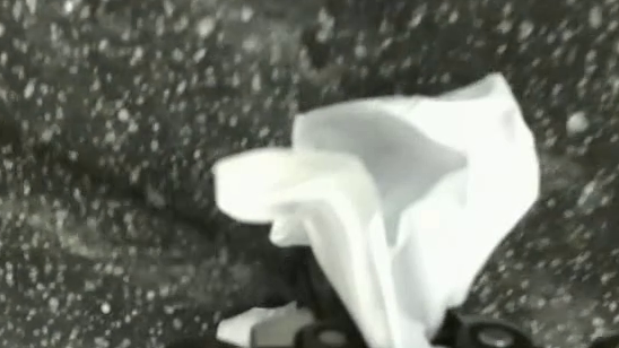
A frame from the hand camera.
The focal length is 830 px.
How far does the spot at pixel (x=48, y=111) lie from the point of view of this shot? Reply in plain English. The camera is 7.3 in from the spot at pixel (x=48, y=111).
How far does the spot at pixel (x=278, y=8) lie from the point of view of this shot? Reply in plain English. The camera is 6.6 in from the spot at pixel (x=278, y=8).
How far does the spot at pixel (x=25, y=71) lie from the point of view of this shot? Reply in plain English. The camera is 7.1 in from the spot at pixel (x=25, y=71).
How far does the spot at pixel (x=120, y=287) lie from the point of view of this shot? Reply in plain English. The camera is 8.4 in from the spot at pixel (x=120, y=287).
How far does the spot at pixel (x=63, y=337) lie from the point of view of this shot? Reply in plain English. The camera is 8.9 in from the spot at pixel (x=63, y=337).
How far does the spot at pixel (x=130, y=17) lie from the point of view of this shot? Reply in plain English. The camera is 6.7 in from the spot at pixel (x=130, y=17).
